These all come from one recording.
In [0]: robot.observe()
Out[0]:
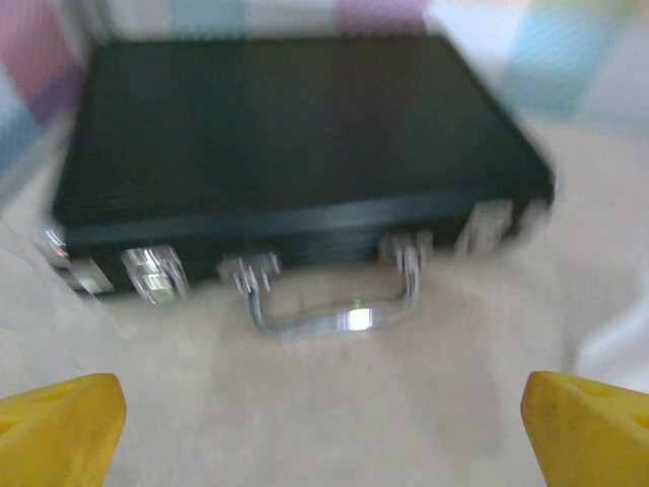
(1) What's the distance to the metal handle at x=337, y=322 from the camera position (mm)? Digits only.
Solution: 234
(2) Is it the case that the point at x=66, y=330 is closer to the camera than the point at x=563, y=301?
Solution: yes
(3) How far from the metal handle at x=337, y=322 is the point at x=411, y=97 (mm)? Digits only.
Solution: 164
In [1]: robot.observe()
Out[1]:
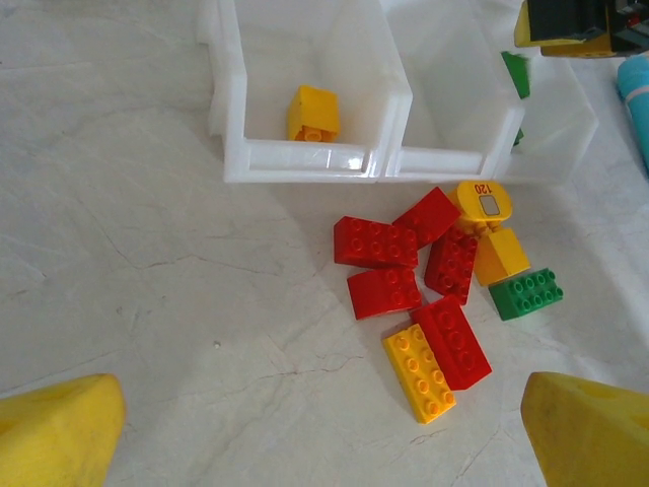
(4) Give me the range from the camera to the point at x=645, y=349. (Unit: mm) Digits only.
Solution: 411
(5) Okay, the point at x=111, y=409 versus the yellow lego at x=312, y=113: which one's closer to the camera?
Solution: point at x=111, y=409
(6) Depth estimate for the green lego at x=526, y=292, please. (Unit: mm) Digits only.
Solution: 344
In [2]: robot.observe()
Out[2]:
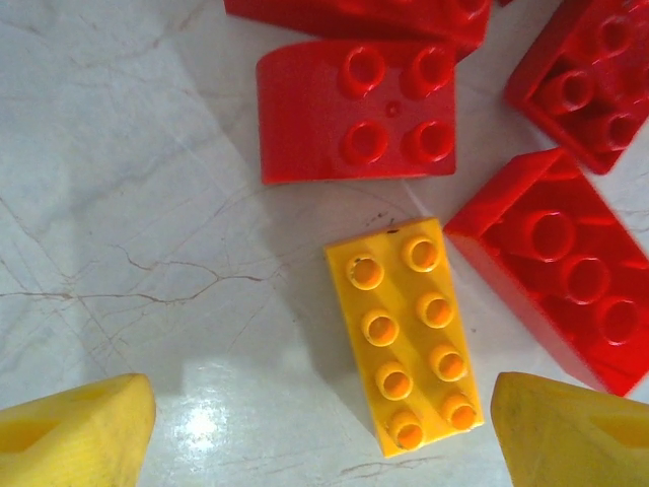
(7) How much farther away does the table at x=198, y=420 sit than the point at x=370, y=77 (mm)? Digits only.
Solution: 26
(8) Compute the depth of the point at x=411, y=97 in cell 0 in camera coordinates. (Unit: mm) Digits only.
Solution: 279
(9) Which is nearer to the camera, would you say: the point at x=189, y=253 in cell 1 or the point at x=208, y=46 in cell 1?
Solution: point at x=189, y=253 in cell 1
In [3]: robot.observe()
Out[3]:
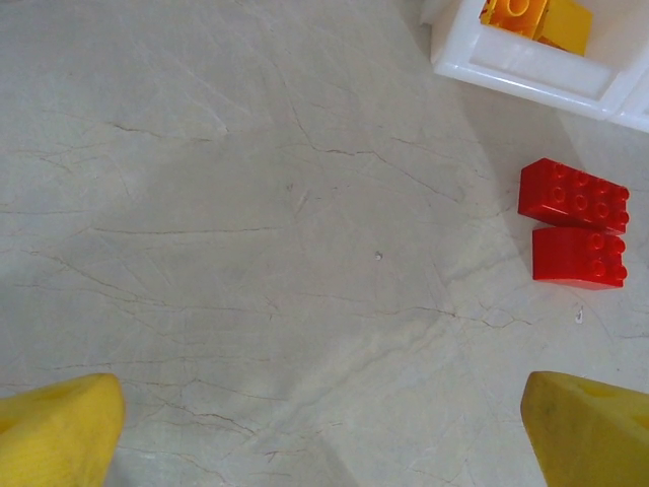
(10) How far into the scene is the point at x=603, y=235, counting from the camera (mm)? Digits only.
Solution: 233
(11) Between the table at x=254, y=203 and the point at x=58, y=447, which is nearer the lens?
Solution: point at x=58, y=447
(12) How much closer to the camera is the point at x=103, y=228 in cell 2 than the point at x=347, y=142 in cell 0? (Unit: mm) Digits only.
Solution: 139
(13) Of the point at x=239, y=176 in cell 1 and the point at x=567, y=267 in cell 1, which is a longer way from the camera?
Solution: point at x=567, y=267 in cell 1
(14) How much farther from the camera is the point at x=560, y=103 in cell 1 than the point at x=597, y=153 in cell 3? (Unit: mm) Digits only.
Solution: 135
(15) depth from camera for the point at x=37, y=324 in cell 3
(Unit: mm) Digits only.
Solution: 171
